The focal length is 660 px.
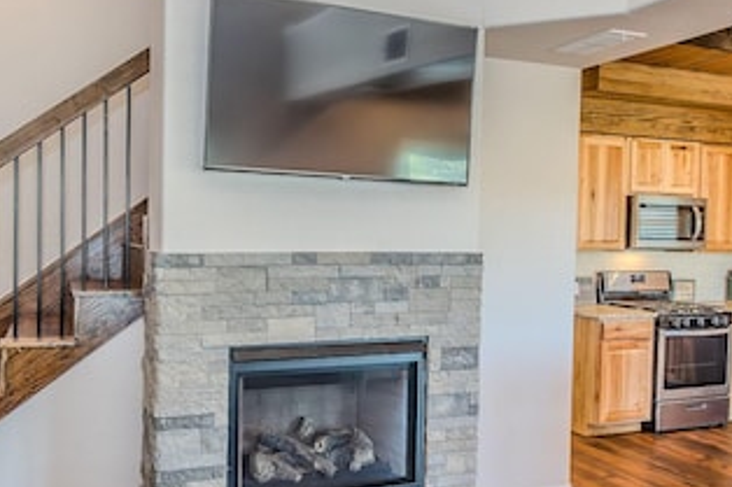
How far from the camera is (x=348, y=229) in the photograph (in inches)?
113

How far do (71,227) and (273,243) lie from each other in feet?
5.03

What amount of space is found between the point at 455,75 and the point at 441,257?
31.4 inches

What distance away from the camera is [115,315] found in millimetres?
2608

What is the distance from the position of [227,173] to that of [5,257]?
161 cm

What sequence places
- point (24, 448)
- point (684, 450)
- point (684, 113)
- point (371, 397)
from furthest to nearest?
point (684, 113), point (684, 450), point (371, 397), point (24, 448)

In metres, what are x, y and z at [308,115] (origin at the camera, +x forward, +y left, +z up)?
(2.65, 0.25, 0.51)

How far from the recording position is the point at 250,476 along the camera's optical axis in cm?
264

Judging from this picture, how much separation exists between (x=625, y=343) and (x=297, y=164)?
3769 mm

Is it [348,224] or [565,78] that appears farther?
[565,78]

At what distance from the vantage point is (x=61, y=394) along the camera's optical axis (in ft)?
8.26

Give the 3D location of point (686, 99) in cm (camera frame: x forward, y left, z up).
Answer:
(585, -244, 112)

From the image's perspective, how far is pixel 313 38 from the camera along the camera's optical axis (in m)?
2.66

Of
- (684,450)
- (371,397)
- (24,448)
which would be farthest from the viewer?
(684,450)

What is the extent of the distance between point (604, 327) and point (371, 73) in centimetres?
343

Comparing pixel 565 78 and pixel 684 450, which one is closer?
pixel 565 78

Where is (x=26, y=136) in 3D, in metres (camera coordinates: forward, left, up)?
(2.52, 1.40, 0.45)

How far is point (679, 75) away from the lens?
5.81 m

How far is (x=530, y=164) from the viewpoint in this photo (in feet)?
12.6

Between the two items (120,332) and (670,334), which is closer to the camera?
(120,332)

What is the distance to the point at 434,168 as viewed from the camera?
9.82 feet

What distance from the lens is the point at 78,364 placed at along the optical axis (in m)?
2.54

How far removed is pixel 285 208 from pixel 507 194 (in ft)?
4.95
